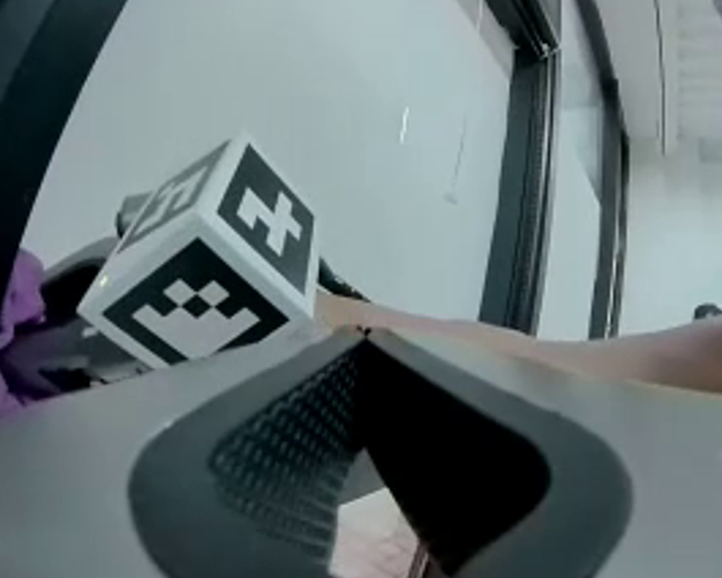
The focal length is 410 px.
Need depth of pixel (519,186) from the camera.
881 millimetres
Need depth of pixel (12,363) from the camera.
198 millimetres
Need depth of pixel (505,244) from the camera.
888 millimetres
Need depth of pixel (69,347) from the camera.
193 millimetres
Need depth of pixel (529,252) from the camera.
873 millimetres
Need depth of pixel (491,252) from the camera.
901 millimetres
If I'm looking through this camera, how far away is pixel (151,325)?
161 millimetres
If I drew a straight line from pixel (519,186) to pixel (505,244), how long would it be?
135 millimetres
